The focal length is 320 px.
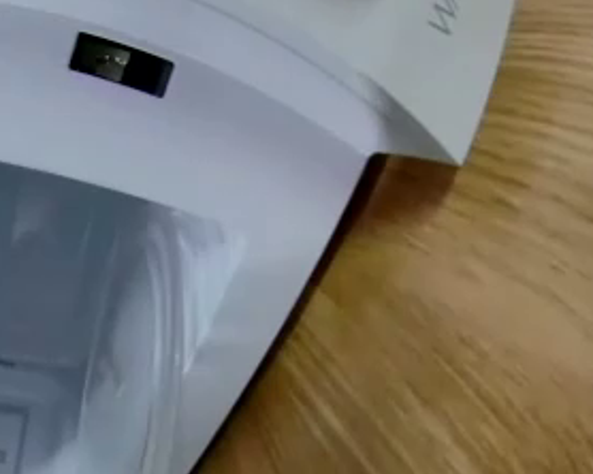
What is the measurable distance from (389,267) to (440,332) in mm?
30

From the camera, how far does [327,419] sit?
113mm

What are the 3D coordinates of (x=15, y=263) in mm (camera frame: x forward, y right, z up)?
(255, -289, -10)

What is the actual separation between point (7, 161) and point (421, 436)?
0.136 m

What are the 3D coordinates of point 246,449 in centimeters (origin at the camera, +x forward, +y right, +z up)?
(13.4, -1.7, -10.0)

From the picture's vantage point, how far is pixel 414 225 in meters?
0.119

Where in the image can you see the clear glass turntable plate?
[154,413]

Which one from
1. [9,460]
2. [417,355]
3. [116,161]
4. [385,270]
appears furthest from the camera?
[9,460]

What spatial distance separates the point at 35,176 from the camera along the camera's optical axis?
0.831 ft

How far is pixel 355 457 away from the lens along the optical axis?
0.321 ft

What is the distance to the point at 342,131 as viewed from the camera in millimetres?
102

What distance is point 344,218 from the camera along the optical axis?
0.146m

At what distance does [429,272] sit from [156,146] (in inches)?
3.49

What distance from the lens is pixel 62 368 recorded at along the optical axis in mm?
307

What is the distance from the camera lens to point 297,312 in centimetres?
14.8

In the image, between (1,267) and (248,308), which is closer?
(248,308)

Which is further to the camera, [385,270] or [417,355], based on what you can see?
[385,270]
